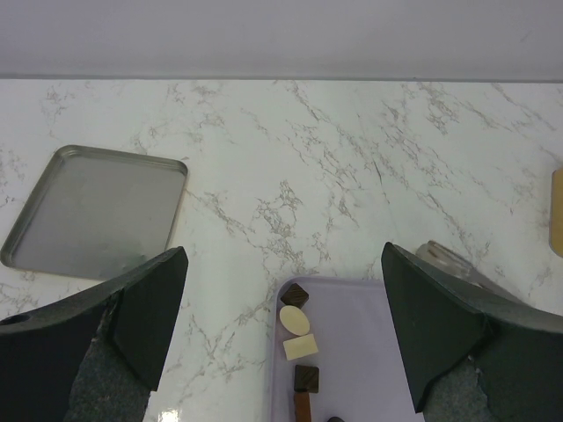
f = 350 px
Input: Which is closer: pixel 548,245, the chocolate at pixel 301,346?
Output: the chocolate at pixel 301,346
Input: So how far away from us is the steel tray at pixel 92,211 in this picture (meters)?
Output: 0.452 m
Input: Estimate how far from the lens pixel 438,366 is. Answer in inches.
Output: 3.8 in
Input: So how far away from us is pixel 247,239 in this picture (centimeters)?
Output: 46.0 cm
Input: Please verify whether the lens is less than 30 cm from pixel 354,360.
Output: nope
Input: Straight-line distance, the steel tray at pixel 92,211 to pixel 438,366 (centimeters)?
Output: 46.7 cm
